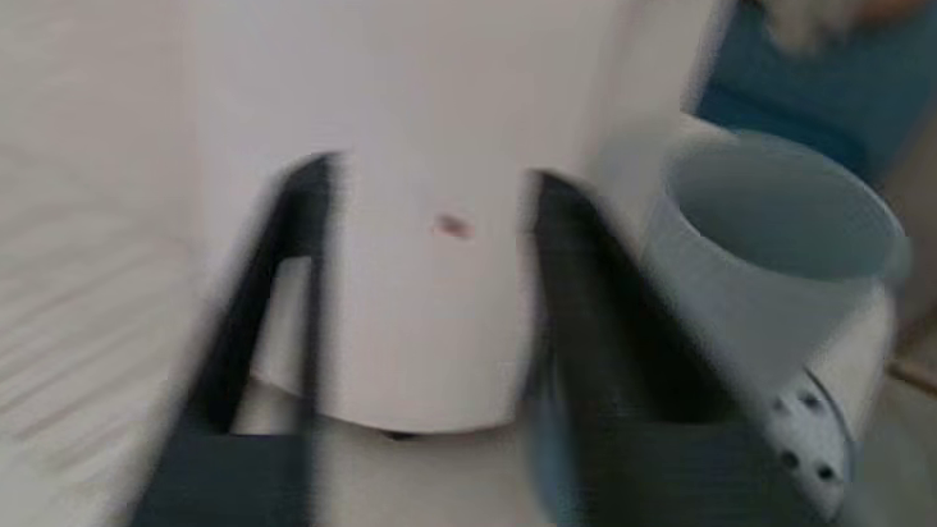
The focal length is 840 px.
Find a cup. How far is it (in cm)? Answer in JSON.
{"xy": [776, 246], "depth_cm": 30.4}
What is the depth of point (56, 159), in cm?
52.4
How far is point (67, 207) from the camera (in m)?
0.49
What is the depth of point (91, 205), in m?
0.49
